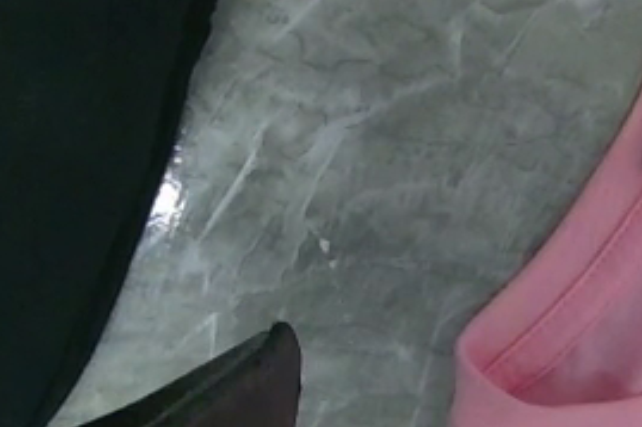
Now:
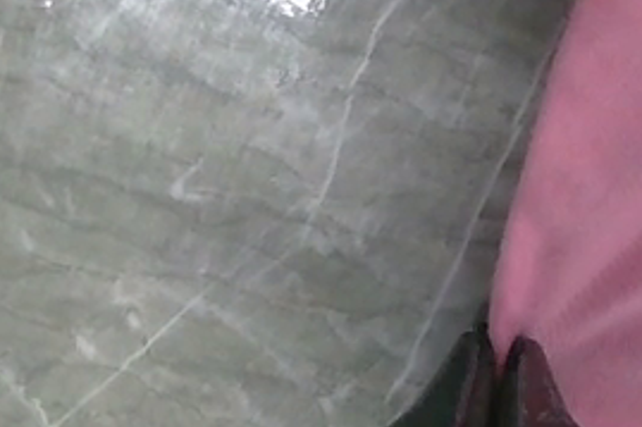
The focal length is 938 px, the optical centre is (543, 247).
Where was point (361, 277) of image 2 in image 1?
out of view
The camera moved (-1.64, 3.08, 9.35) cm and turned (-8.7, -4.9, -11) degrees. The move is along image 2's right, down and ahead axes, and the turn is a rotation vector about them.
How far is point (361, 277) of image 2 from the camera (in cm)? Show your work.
Match in image 1: out of view, so can't triangulate
Estimated depth ~ 14.6 cm
